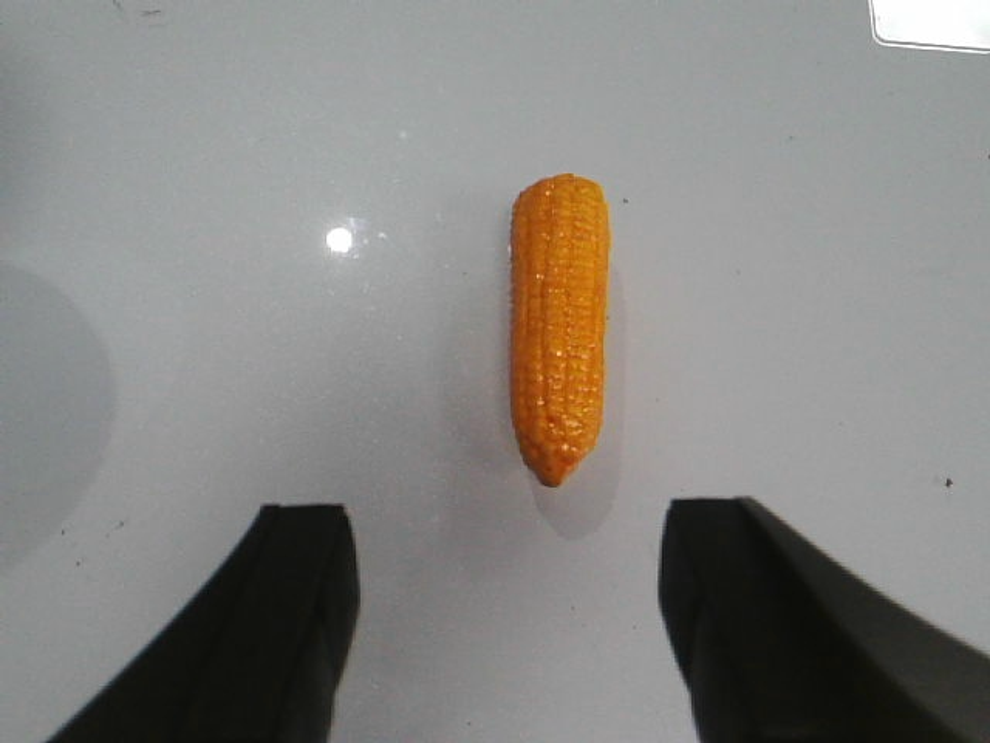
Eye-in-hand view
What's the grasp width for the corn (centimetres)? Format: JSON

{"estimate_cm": 3.9}

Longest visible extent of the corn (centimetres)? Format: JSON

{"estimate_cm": 13.2}

